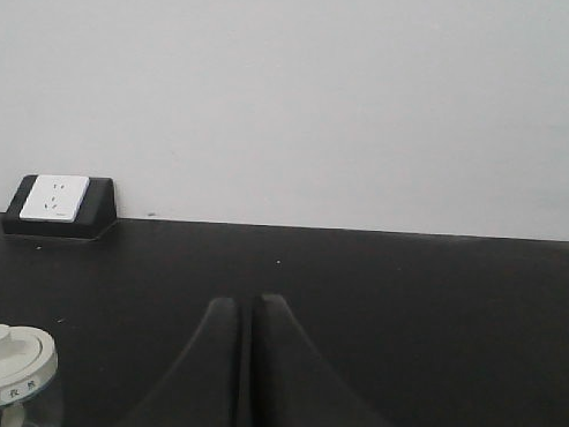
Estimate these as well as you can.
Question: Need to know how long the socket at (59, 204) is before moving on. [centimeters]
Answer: I make the socket at (59, 204) about 15.9 centimeters.

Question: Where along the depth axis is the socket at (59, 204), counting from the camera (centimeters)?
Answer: 87.9 centimeters or so.

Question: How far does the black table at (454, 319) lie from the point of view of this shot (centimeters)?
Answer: 64.1 centimeters, roughly.

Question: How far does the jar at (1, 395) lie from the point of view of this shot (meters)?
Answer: Estimated at 0.411 meters.

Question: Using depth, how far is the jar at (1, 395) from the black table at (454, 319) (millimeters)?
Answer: The distance is about 467 millimeters.

